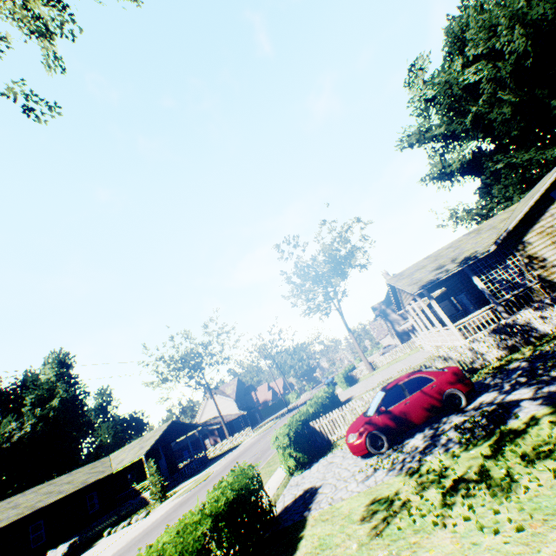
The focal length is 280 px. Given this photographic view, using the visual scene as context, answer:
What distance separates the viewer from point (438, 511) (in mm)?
5297

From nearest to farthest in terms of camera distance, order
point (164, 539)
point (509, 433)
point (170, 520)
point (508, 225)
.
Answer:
point (164, 539), point (509, 433), point (508, 225), point (170, 520)

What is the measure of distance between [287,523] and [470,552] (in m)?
5.68

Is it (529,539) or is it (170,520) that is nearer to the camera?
(529,539)

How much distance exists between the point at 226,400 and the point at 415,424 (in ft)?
194

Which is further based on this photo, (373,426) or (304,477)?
(304,477)

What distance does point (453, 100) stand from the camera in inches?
1606

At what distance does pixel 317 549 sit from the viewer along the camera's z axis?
6145mm

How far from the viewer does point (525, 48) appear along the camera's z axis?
29.9 metres

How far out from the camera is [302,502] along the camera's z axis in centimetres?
893

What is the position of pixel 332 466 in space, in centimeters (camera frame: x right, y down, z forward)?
(208, 724, 1065)

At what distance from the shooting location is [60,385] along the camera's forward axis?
46812 mm

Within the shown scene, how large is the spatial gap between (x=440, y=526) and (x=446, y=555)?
2.27 ft

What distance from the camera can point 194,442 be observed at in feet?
169

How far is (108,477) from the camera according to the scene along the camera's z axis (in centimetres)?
3048

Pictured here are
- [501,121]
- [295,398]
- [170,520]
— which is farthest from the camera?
[295,398]

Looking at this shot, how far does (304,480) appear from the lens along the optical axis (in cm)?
1080

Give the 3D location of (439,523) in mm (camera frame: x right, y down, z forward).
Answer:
(2892, 4404, 4988)

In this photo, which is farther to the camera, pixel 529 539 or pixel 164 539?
pixel 164 539

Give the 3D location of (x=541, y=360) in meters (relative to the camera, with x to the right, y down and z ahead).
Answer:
(9.35, 2.91, 9.86)

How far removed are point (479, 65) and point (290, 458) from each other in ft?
153

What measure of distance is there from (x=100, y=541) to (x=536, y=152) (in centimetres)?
6457

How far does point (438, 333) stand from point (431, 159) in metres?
40.8
